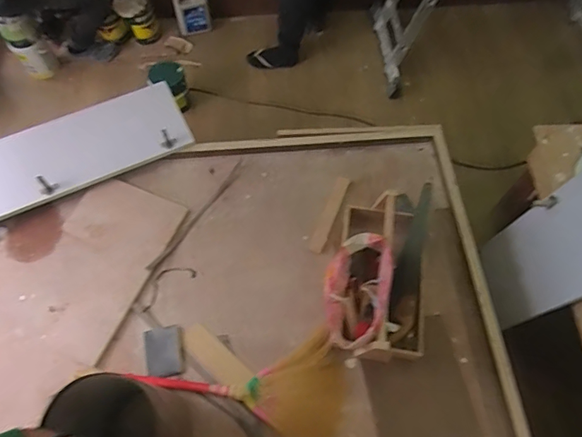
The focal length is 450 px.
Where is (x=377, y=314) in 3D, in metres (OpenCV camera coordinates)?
(0.241, 0.268, 1.247)

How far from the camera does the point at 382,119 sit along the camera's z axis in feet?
7.395

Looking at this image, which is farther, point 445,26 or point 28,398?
point 445,26

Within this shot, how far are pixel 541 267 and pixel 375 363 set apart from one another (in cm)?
62.4

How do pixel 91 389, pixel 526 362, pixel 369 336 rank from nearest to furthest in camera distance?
pixel 91 389 < pixel 369 336 < pixel 526 362

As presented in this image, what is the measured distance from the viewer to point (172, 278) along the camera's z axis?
4.982 feet

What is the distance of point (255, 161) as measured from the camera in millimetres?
1669

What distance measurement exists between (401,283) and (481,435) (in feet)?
1.573

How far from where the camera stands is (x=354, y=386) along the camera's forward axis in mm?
1390

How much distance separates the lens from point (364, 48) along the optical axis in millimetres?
2296

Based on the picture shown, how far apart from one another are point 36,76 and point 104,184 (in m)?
1.097

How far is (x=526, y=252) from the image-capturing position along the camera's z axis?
1505mm

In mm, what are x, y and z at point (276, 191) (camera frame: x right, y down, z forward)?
(-52, -100, 1639)

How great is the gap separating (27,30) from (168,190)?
1.169 metres

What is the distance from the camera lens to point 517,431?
1.275m

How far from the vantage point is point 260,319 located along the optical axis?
1.451m

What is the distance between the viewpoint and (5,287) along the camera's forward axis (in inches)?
59.03

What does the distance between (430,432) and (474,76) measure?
166.6cm

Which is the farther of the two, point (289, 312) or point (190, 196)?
point (190, 196)

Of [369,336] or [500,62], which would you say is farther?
[500,62]

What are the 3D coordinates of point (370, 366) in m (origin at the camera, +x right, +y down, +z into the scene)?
(0.246, 0.457, 1.383)

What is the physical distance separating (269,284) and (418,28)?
136.1 centimetres

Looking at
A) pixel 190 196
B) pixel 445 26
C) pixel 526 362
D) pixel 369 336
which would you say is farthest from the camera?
pixel 445 26
